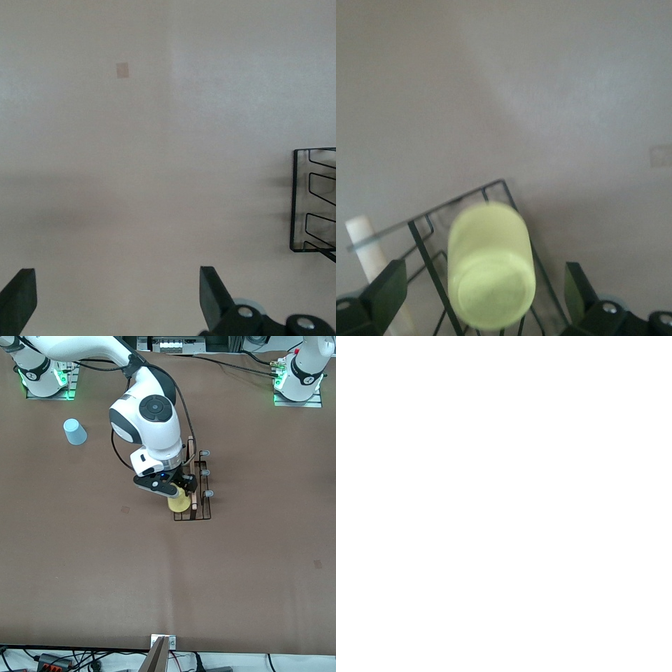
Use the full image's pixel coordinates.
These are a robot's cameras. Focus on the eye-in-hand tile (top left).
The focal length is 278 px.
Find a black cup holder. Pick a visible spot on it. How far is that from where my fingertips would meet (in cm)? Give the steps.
Where the fingertips would meet: at (119, 272), depth ≈ 16.4 cm
Black cup holder: at (324, 208), depth ≈ 59.5 cm
Forward = object depth - fingertip depth = 59.5 - 16.4 = 43.1 cm
Right of the fingertips ≈ 41.7 cm
Down from the fingertips ≈ 2.6 cm
Total distance = √(forward² + right² + down²) = √(43.1² + 41.7² + 2.6²) = 60.0 cm
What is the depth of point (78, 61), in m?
0.56
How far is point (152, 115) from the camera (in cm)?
57.6
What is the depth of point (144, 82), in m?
0.57
